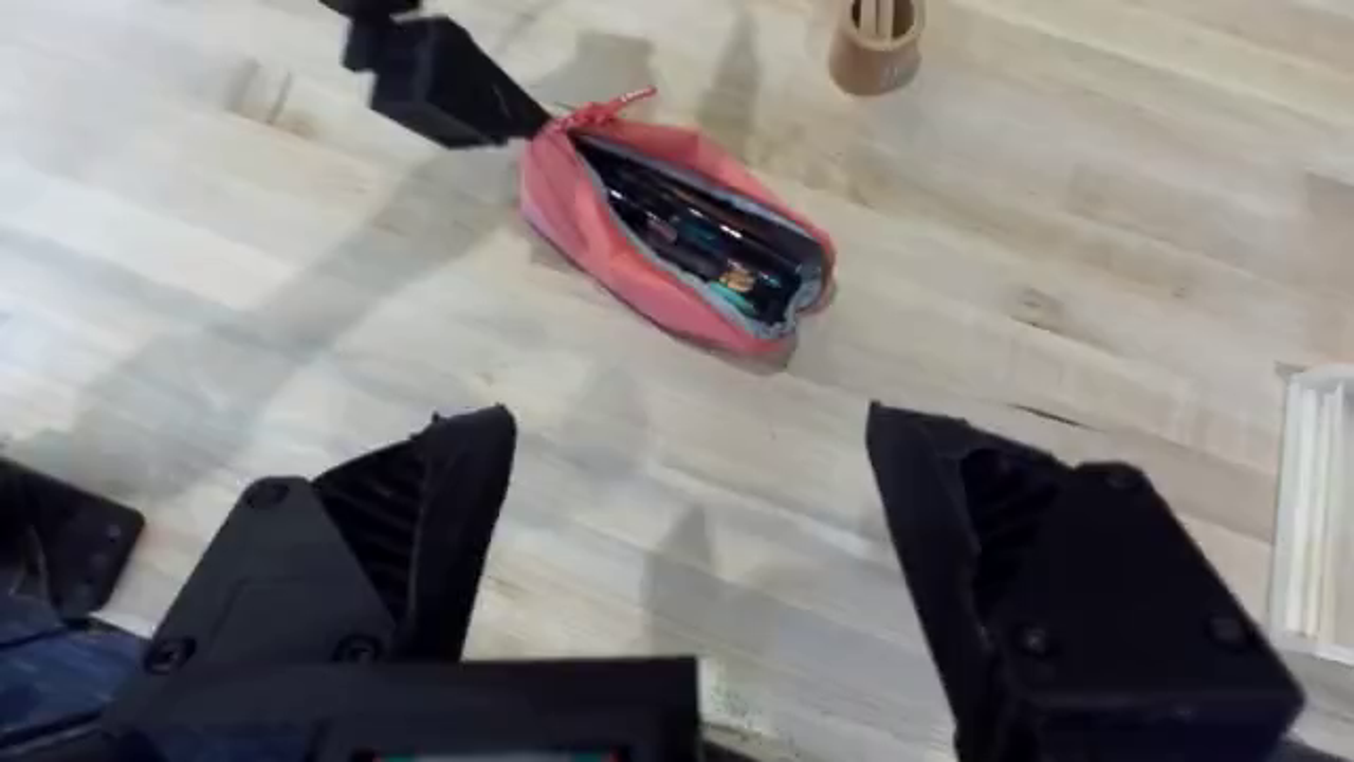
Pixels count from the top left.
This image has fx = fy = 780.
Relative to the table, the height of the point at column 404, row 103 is twenty-three centimetres.
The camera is fifty-three centimetres above the table.
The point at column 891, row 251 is zero centimetres above the table.
